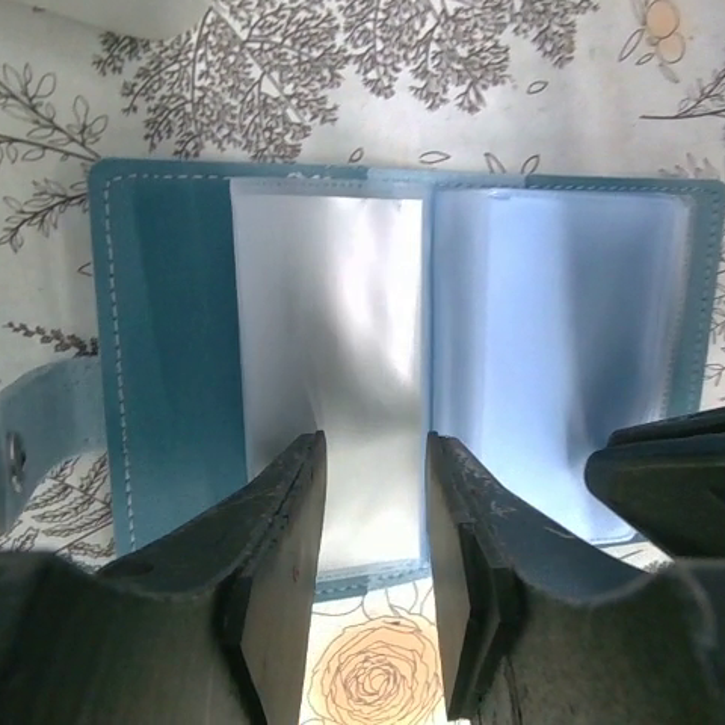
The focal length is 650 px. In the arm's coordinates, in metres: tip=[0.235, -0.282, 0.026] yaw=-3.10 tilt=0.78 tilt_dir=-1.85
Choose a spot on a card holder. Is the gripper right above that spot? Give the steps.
Card holder: at (378, 305)
Going straight down, the gripper lands at: (365, 439)
Offset right in the image: about 0.002 m
Offset up in the image: about 0.033 m
Image right, in the arm's axes = (cos(yaw), sin(yaw)) = (cos(-3.10), sin(-3.10)) = (-0.999, -0.042)
Image up, in the arm's axes = (-sin(yaw), cos(yaw)) = (0.042, -0.999)
Move = offset right * image right + offset up * image up = 0.002 * (-0.999, -0.042) + 0.033 * (0.042, -0.999) = (-0.001, -0.033) m
Goal = tip + move = (0.235, -0.282) + (-0.001, -0.033) = (0.234, -0.315) m
Length of the move = sqrt((-0.001)^2 + (-0.033)^2) = 0.033 m
Lined up (within 0.02 m)? 0.033 >= 0.02, so no
